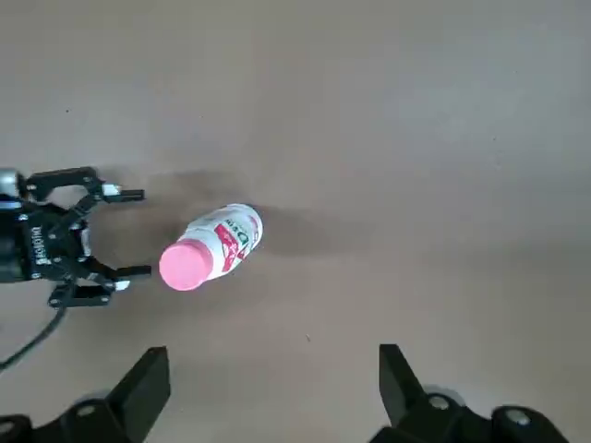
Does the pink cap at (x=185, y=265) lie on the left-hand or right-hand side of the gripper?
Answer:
left
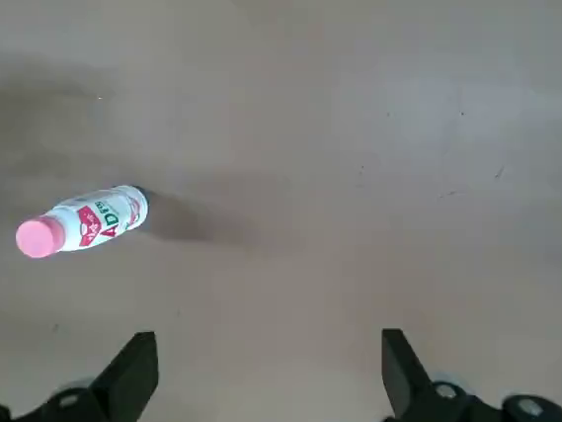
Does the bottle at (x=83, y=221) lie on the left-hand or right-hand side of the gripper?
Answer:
left
